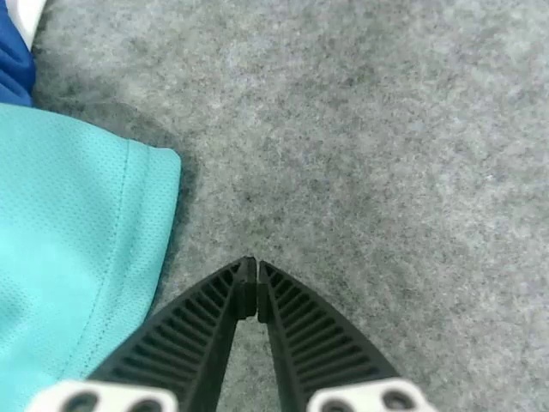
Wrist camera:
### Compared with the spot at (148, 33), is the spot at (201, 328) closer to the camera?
yes

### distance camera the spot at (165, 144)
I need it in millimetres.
147 mm

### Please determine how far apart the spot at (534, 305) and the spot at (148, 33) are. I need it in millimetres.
172 mm

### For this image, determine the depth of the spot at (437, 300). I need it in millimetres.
133 mm

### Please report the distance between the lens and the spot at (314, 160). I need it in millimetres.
142 mm

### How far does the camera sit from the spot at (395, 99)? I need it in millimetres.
142 mm

